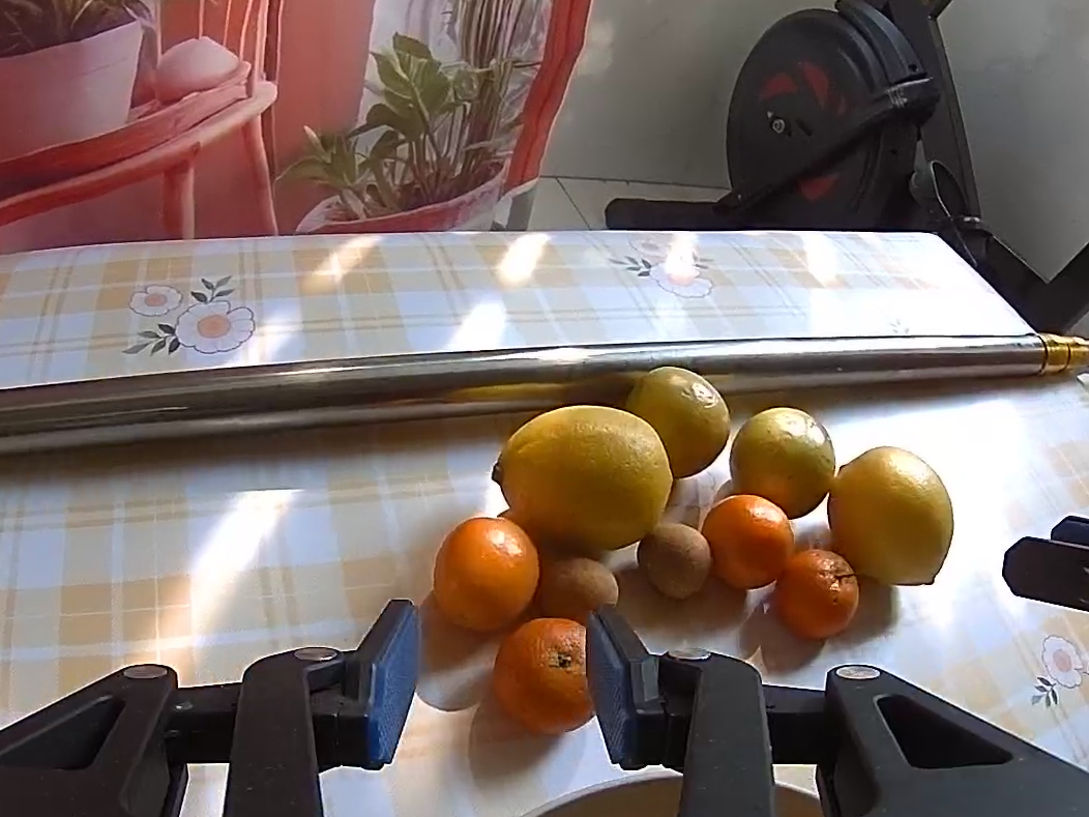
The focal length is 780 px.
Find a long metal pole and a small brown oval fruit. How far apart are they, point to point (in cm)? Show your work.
Long metal pole: at (223, 402), depth ≈ 29.2 cm
Small brown oval fruit: at (671, 556), depth ≈ 28.2 cm
Offset across the image ≈ 18.2 cm
Depth offset = 29.2 - 28.2 = 1.0 cm
Total distance = sqrt(offset across the image^2 + depth offset^2) = sqrt(18.2^2 + 1.0^2) = 18.2 cm
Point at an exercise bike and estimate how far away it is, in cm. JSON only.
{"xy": [844, 121], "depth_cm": 109.7}
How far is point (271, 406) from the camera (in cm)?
29.9
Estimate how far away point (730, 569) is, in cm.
28.6
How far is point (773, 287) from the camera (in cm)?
47.4
